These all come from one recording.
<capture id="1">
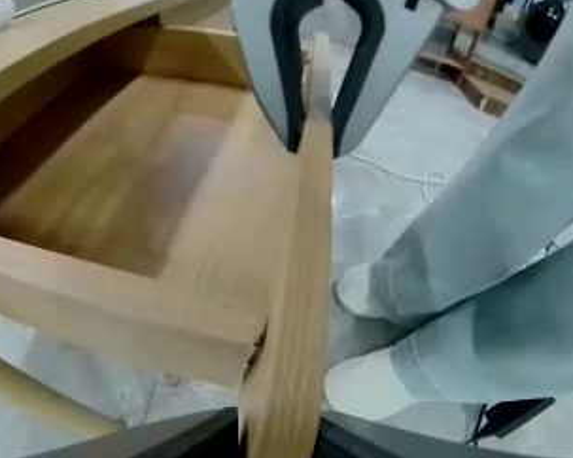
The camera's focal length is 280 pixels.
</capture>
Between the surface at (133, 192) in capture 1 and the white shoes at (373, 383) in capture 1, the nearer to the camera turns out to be the surface at (133, 192) in capture 1.
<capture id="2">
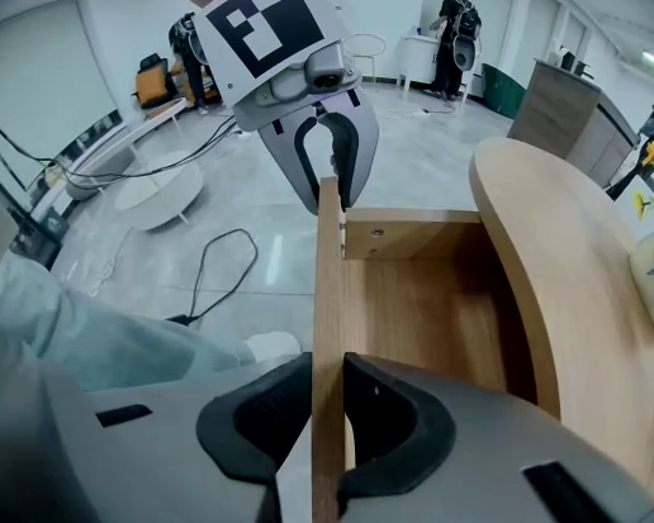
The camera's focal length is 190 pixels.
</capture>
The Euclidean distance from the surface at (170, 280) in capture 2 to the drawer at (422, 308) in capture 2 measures 82.1 cm.
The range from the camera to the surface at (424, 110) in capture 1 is 125.9 cm.
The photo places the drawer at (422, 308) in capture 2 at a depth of 16.4 cm.
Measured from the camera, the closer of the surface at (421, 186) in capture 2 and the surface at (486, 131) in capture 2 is the surface at (421, 186) in capture 2.
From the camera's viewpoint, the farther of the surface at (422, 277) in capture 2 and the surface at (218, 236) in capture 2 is the surface at (218, 236) in capture 2.
